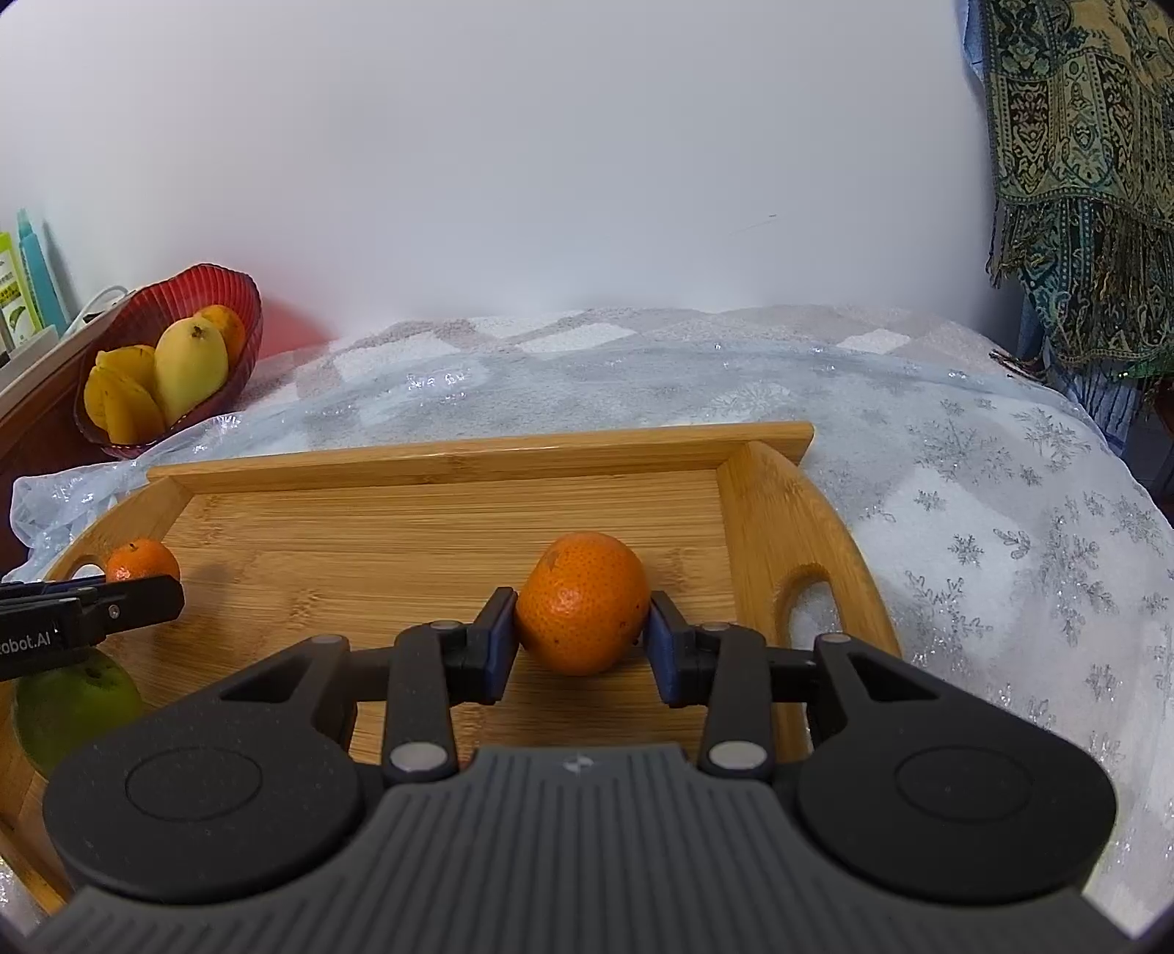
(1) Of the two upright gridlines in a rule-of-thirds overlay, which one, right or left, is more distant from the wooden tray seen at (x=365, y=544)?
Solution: Right.
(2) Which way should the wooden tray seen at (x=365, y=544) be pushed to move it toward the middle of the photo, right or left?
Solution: Right.
